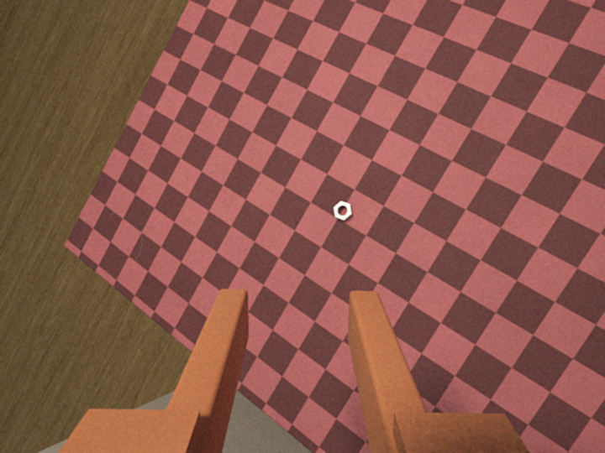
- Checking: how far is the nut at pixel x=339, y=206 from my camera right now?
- Approx. 335 mm
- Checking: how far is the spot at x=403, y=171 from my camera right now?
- Approx. 326 mm
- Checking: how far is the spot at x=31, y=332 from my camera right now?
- Approx. 1558 mm
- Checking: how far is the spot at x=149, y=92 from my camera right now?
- Approx. 413 mm
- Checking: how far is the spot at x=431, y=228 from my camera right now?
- Approx. 315 mm
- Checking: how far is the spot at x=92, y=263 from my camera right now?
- Approx. 420 mm
